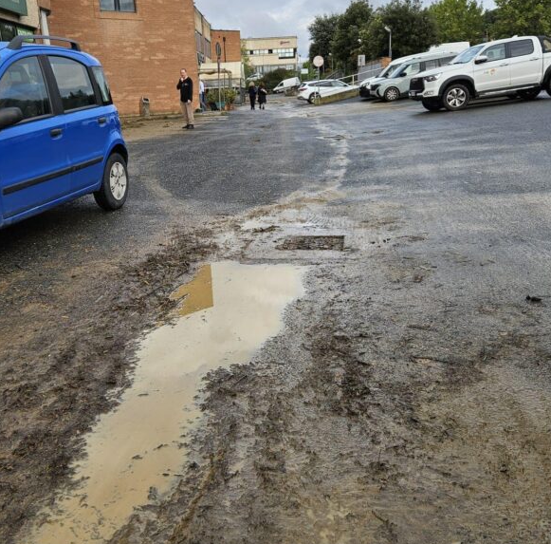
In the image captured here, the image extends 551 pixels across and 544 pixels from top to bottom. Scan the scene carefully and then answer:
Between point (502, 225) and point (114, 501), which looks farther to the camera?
point (502, 225)

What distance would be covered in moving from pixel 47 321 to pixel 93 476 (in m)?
1.90

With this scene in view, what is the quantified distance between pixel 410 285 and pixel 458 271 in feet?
1.71

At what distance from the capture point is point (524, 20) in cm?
6827

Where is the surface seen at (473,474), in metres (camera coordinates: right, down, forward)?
(0.74, 0.75, 2.44)

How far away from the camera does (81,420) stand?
2867mm

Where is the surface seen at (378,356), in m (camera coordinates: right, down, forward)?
(0.55, 0.45, 3.44)

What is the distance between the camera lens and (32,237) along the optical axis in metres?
6.37

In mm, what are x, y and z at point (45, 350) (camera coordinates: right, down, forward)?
(-1314, 450, 3642)

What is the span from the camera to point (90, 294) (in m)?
4.63

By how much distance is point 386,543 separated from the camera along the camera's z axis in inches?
82.4

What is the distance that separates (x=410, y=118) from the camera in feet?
62.8

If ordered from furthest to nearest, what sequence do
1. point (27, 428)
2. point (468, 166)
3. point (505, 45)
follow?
point (505, 45) > point (468, 166) > point (27, 428)

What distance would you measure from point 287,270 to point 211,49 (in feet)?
243

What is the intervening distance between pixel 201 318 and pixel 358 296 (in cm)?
109

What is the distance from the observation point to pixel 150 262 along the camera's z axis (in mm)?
5435

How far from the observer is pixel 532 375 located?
3.18m

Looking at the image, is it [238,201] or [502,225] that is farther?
[238,201]

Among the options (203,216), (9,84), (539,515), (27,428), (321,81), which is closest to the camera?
(539,515)

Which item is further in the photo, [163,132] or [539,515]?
[163,132]

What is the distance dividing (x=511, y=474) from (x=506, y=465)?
0.17 ft

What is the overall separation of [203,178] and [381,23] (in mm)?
54806

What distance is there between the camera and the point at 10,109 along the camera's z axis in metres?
5.32
